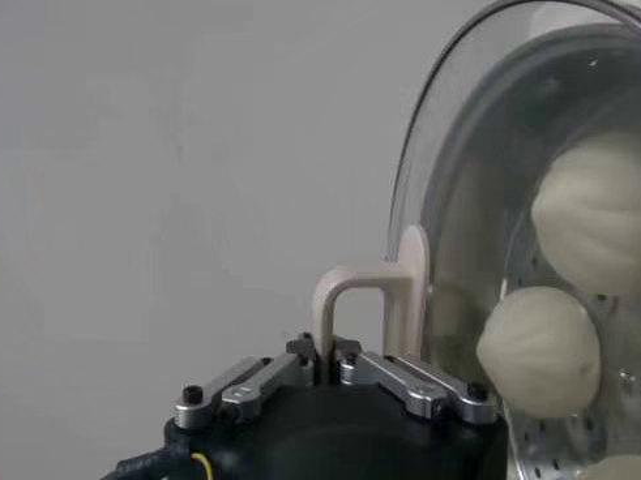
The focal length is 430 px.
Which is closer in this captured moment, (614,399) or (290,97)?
(614,399)

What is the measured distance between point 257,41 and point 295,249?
0.260m

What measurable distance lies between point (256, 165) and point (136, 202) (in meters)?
0.157

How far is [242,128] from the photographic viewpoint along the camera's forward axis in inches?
20.70

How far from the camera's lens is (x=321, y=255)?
54.4 centimetres

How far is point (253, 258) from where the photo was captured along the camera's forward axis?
537 mm

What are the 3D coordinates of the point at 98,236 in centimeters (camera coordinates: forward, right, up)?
(52.0, -27.8, 0.4)

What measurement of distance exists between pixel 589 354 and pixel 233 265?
0.397m

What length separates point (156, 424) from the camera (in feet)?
1.769

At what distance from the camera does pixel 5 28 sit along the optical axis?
499mm

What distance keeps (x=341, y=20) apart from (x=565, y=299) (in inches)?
16.82

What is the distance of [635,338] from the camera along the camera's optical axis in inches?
8.57

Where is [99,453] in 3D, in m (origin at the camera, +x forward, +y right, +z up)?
(0.536, -0.287, -0.277)

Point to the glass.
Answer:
[465,197]

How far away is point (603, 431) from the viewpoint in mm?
237

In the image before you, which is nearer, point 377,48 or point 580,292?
point 580,292

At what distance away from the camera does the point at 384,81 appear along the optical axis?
21.14 inches
